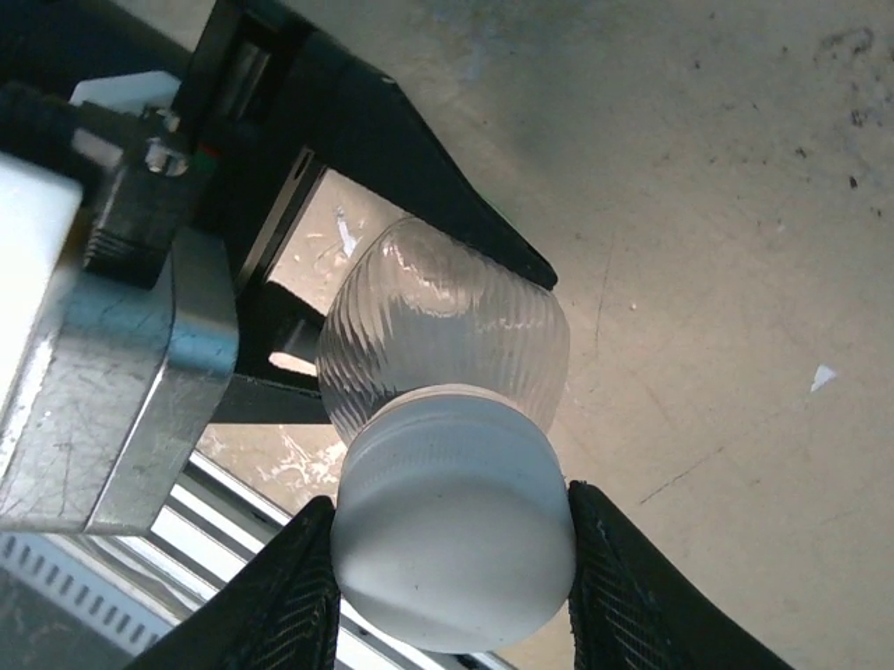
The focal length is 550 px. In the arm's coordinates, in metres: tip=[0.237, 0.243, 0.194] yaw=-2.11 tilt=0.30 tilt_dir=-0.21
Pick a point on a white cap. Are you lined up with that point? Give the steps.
White cap: pixel (454, 531)
Spot straight below the gripper: (455, 518)
Gap right in the image ≈ 0.001 m
Gap up in the image ≈ 0.005 m (as if seen from straight overhead; perspective puts the point's pixel below the landing spot)
Image right, in the arm's axes = (cos(yaw), sin(yaw)) = (cos(-2.11), sin(-2.11)) = (-0.513, -0.858)
Image up, in the arm's axes = (-sin(yaw), cos(yaw)) = (0.858, -0.513)
Move = gap right * image right + gap up * image up = 0.001 * (-0.513, -0.858) + 0.005 * (0.858, -0.513) = (0.004, -0.003) m
New position = tip + move = (0.237, 0.243) + (0.004, -0.003) = (0.241, 0.240) m
Length of the move = sqrt(0.004^2 + (-0.003)^2) = 0.005 m
Lined up (within 0.02 m)? 0.005 < 0.02, so yes
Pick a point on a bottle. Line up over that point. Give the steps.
Bottle: pixel (442, 355)
Spot straight below the gripper: (455, 518)
Gap right in the image ≈ -0.008 m
Gap up in the image ≈ 0.019 m
Image right, in the arm's axes = (cos(yaw), sin(yaw)) = (cos(-2.11), sin(-2.11)) = (-0.513, -0.858)
Image up, in the arm's axes = (-sin(yaw), cos(yaw)) = (0.858, -0.513)
Move = gap right * image right + gap up * image up = -0.008 * (-0.513, -0.858) + 0.019 * (0.858, -0.513) = (0.020, -0.003) m
New position = tip + move = (0.237, 0.243) + (0.020, -0.003) = (0.257, 0.240) m
Length of the move = sqrt(0.020^2 + (-0.003)^2) = 0.02022 m
Lined up already (within 0.02 m)? 0.02022 >= 0.02, so no
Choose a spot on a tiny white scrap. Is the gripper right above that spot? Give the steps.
Tiny white scrap: pixel (824, 376)
Spot straight below the gripper: (455, 518)
Gap right in the image ≈ 0.162 m
Gap up in the image ≈ -0.025 m (as if seen from straight overhead; perspective puts the point's pixel above the landing spot)
Image right, in the arm's axes = (cos(yaw), sin(yaw)) = (cos(-2.11), sin(-2.11)) = (-0.513, -0.858)
Image up, in the arm's axes = (-sin(yaw), cos(yaw)) = (0.858, -0.513)
Move = gap right * image right + gap up * image up = 0.162 * (-0.513, -0.858) + (-0.025) * (0.858, -0.513) = (-0.105, -0.126) m
New position = tip + move = (0.237, 0.243) + (-0.105, -0.126) = (0.132, 0.117) m
Length of the move = sqrt((-0.105)^2 + (-0.126)^2) = 0.164 m
Lined up (within 0.02 m)? 0.164 >= 0.02, so no
